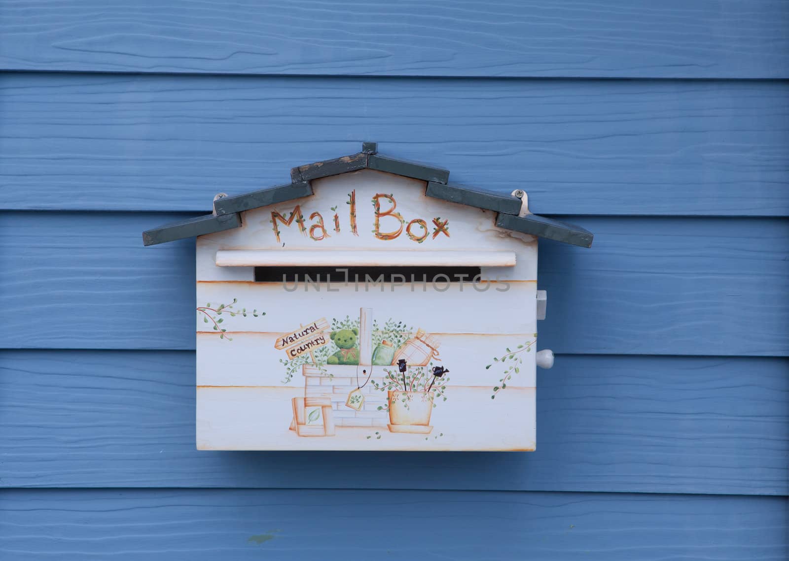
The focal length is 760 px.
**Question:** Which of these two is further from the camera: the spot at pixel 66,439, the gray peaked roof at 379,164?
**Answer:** spot at pixel 66,439

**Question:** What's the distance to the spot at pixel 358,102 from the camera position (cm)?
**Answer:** 74.6

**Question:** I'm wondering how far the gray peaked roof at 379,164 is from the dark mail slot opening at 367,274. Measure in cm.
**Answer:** 10.0

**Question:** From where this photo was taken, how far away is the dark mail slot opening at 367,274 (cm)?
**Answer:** 68.4

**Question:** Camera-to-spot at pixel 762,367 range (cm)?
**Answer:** 75.7

